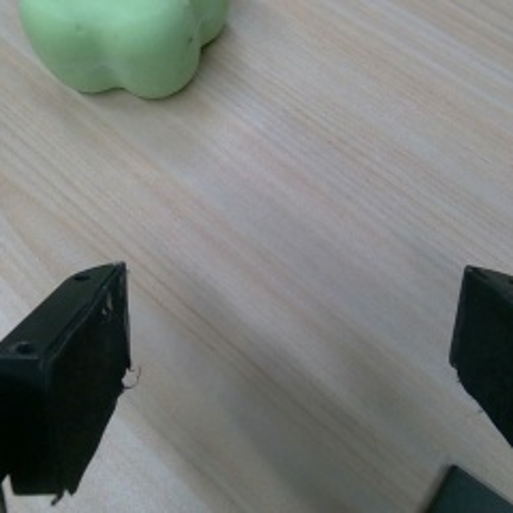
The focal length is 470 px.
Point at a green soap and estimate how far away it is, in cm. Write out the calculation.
Position in the image: (107, 43)
Edges: (33, 49), (199, 49)
Size in pixels = 199 - 33 = 166 px
True size: about 4.9 cm
Distance from the camera = focal length * true size / size in pixels = 470 * 4.9 / 166 = 13.9 cm
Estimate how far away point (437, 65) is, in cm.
15.8
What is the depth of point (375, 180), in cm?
14.6
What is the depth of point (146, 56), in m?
0.132
